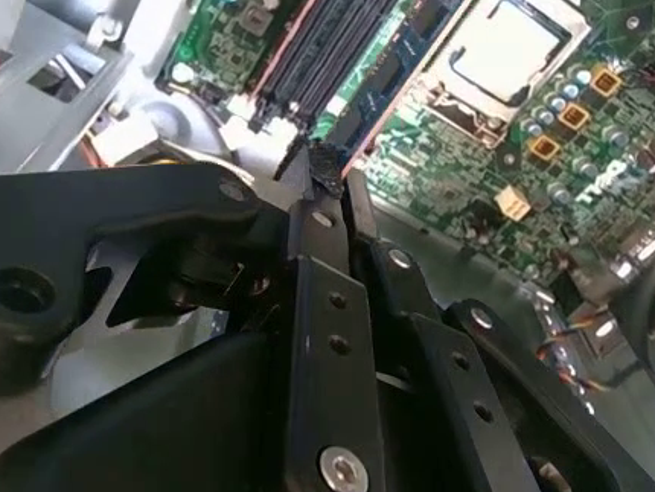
**Question:** i need the depth for the spot at (172,457)
Tell me briefly.
**Answer:** 6.4 centimeters from the camera.

**Question:** What's the depth of the spot at (218,352) in this frame? Tell me briefly.
**Answer:** 8.2 centimeters.

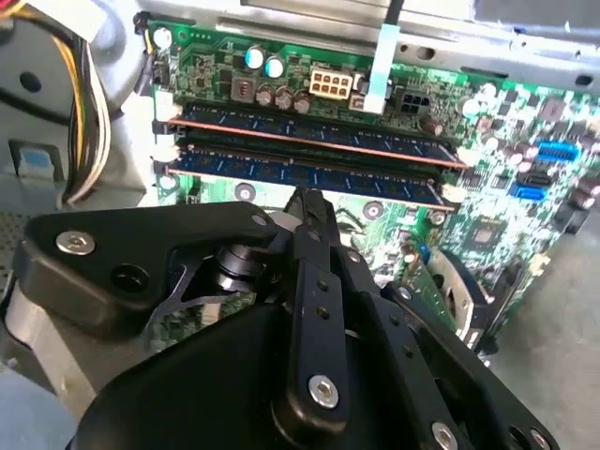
**Question:** i need the depth for the spot at (247,87)
Tell me briefly.
**Answer:** 17.5 centimeters from the camera.

**Question:** What's the depth of the spot at (393,32) in this frame? Tell me briefly.
**Answer:** 15.8 centimeters.

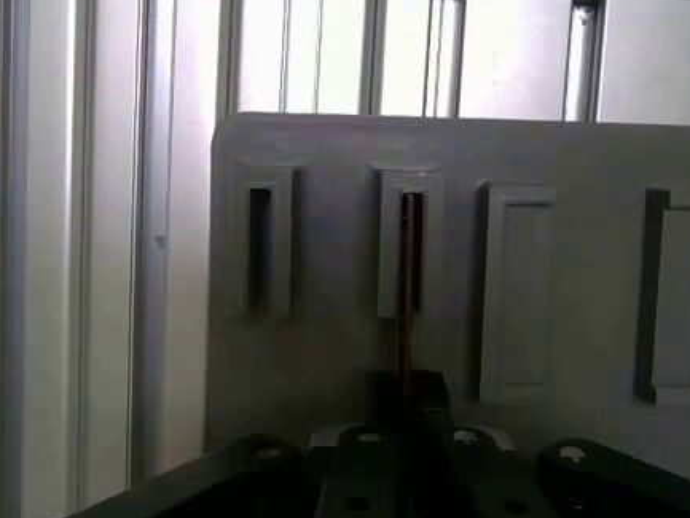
**Question:** i need the depth for the spot at (59,45)
Tell me briefly.
**Answer:** 16.9 centimeters from the camera.

**Question:** What's the depth of the spot at (556,201) in this frame? Tell me briefly.
**Answer:** 16.7 centimeters.

